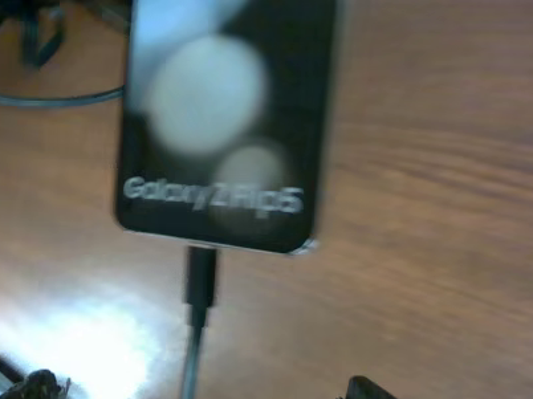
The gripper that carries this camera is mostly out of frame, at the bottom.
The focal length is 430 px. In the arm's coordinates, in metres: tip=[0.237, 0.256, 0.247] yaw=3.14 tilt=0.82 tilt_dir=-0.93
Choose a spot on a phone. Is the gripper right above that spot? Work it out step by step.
Phone: at (230, 57)
Where the gripper would land: (398, 345)
Error right in the image ≈ 0.000 m
Error up in the image ≈ 0.091 m
Image right, in the arm's axes = (cos(yaw), sin(yaw)) = (cos(3.14), sin(3.14)) = (-1.000, 0.002)
Image up, in the arm's axes = (-sin(yaw), cos(yaw)) = (-0.002, -1.000)
Move = error right × image right + error up × image up = 0.000 × (-1.000, 0.002) + 0.091 × (-0.002, -1.000) = (0.000, -0.091) m
New position = tip + move = (0.237, 0.256) + (0.000, -0.091) = (0.237, 0.165) m
Length of the move = √(0.000² + (-0.091)²) = 0.091 m
Lined up (within 0.02 m)? 0.091 ≥ 0.02, so no
